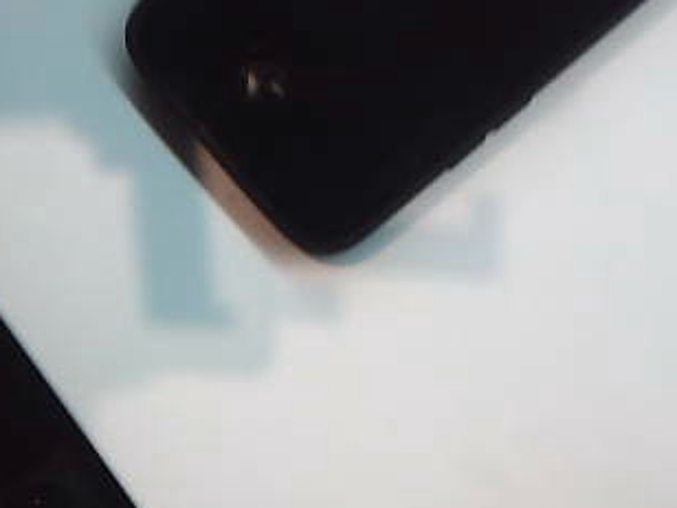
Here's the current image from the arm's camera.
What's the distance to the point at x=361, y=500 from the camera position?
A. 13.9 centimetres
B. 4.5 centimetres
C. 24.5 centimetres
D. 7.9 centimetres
C. 24.5 centimetres
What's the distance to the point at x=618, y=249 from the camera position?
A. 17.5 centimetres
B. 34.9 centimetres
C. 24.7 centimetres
C. 24.7 centimetres
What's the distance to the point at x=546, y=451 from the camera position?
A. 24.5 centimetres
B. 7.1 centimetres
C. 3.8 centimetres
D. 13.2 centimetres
A. 24.5 centimetres
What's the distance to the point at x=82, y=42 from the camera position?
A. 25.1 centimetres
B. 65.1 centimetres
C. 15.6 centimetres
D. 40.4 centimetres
A. 25.1 centimetres
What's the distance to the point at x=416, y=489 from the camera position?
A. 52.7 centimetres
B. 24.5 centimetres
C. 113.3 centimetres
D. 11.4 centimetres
B. 24.5 centimetres
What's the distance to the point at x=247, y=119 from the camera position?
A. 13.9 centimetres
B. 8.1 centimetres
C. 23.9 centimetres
C. 23.9 centimetres
